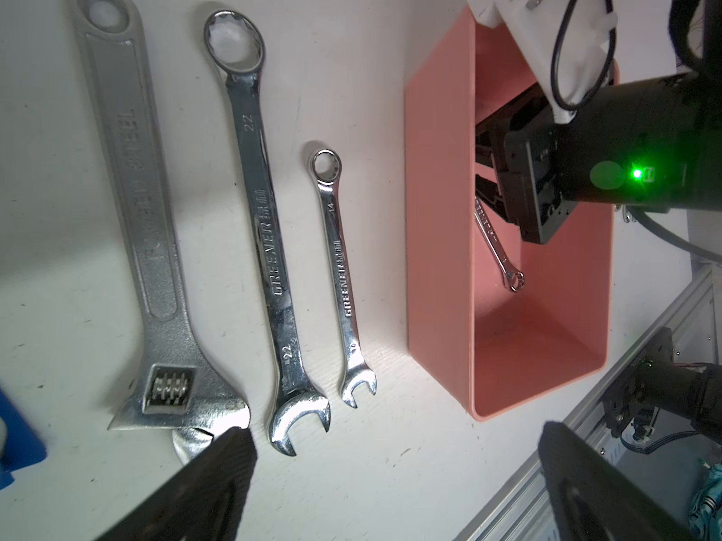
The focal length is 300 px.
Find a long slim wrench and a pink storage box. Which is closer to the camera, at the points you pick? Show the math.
Long slim wrench: at (357, 374), depth ≈ 22.8 cm
Pink storage box: at (544, 352), depth ≈ 26.7 cm
Depths: 22.8 < 26.7
Closer to the camera: long slim wrench
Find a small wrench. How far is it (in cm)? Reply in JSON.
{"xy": [514, 278], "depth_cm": 30.2}
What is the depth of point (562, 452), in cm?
8.4
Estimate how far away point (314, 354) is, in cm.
21.5
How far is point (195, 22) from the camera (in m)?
0.168
